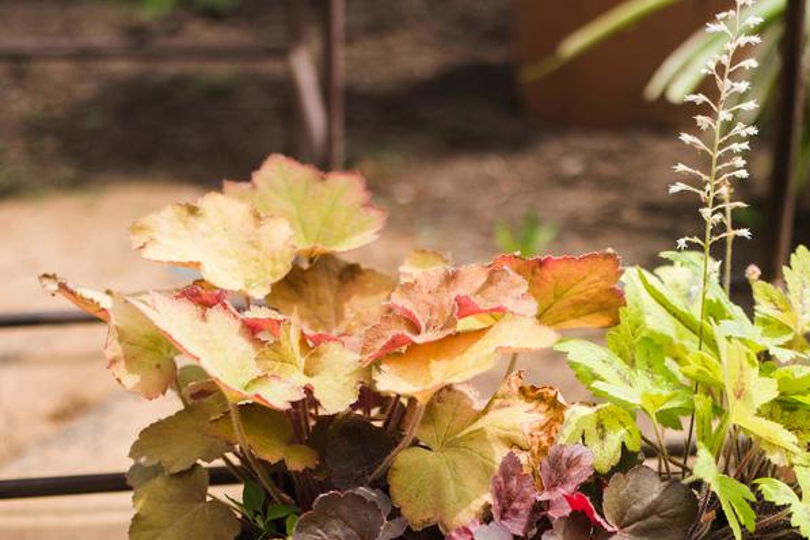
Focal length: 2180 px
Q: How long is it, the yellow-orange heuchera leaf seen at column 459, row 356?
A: around 8.5 centimeters
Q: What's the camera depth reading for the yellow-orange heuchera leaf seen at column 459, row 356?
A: It's roughly 99.4 centimeters from the lens.
